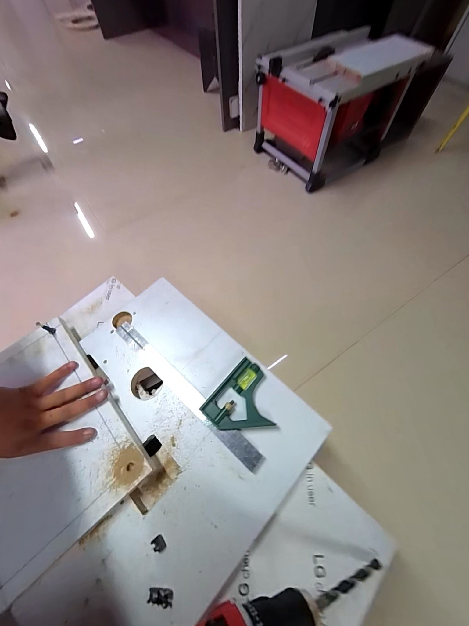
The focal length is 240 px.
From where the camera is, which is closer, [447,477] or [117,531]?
[117,531]

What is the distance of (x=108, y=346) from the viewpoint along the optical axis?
400 millimetres

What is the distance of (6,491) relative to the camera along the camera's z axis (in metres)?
0.304

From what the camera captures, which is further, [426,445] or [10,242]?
[10,242]

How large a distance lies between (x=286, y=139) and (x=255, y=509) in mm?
1085

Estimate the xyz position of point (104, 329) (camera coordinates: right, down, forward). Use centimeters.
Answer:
(-22.7, 2.8, 41.8)

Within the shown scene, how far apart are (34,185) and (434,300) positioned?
148.6cm

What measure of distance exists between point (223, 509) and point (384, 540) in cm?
19.8

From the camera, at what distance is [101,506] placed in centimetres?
28.9

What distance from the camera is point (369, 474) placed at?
0.630 metres

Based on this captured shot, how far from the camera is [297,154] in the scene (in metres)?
0.892

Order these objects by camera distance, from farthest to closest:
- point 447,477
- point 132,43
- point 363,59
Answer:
point 132,43 → point 363,59 → point 447,477

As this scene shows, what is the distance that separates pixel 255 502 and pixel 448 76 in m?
1.789

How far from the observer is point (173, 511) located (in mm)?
301

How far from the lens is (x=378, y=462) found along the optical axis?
2.111 ft

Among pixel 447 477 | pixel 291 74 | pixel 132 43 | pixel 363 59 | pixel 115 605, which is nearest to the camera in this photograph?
pixel 115 605

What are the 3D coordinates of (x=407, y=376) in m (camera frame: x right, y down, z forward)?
(0.504, 0.184, 0.698)

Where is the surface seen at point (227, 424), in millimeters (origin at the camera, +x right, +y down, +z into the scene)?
(-10, 153, 331)

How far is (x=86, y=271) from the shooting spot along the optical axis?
3.211 feet

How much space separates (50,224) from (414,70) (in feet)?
4.488

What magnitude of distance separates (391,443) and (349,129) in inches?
39.11

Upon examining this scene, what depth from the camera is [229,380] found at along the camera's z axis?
362 millimetres
